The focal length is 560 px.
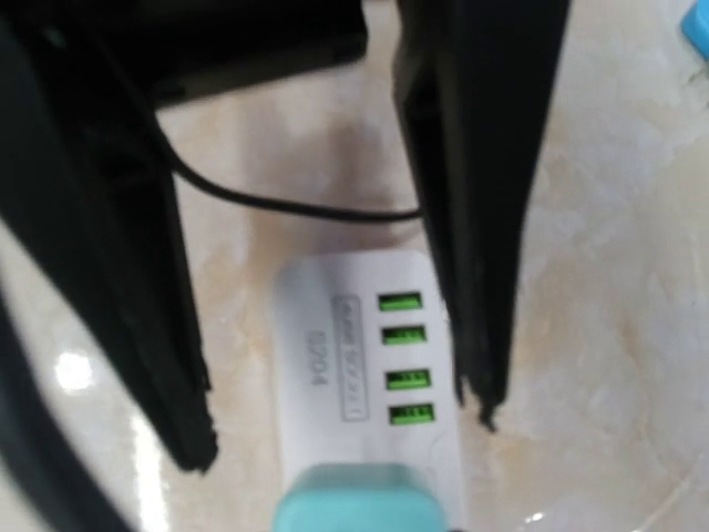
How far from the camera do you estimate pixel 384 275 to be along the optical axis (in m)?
0.158

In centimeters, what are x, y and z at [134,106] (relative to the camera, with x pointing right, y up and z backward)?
(-4.2, 3.1, -10.5)

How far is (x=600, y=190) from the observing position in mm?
196

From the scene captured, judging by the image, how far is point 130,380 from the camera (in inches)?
3.24

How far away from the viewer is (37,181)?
7.0 cm

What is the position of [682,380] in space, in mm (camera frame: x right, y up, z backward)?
(119, -41, -181)

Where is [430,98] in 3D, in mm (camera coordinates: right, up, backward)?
(16, 33, -108)

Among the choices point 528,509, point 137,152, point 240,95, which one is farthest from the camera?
point 240,95

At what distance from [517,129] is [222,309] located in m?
0.133

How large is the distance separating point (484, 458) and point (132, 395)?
0.128 metres

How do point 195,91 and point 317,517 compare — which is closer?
point 317,517

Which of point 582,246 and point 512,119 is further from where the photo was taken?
point 582,246

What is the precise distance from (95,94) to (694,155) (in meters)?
0.212

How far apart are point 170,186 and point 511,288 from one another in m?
0.072

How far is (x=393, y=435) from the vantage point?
0.486 ft

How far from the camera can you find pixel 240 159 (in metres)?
0.198

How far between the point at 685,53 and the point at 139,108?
0.220 m

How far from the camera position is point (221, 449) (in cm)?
17.6

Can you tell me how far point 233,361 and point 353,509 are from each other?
4.45 inches

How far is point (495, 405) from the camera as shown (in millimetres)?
93

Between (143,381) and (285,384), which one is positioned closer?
(143,381)

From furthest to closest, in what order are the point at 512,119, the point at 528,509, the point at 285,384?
the point at 528,509, the point at 285,384, the point at 512,119

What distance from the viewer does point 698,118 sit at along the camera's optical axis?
0.204 meters
